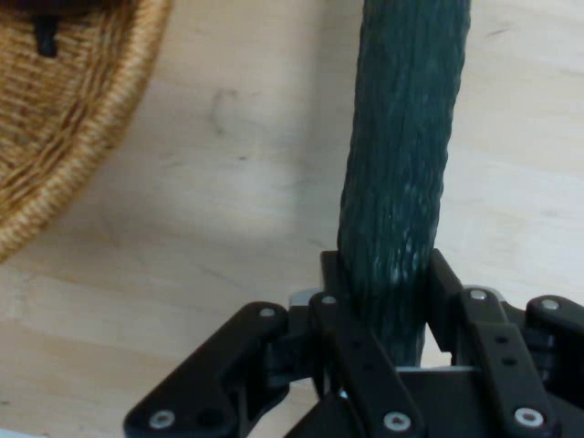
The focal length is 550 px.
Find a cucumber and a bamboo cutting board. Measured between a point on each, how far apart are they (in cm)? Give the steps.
Cucumber: pixel (401, 155), depth ≈ 16.7 cm
Bamboo cutting board: pixel (228, 182), depth ≈ 23.6 cm
Gap in the image plane ≈ 6.1 cm
Depth gap = 23.6 - 16.7 = 6.9 cm
Distance = √(gap in the image plane² + depth gap²) = √(6.1² + 6.9²) = 9.2 cm
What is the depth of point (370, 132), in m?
0.171
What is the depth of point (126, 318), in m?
0.229
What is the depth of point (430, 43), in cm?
16.3
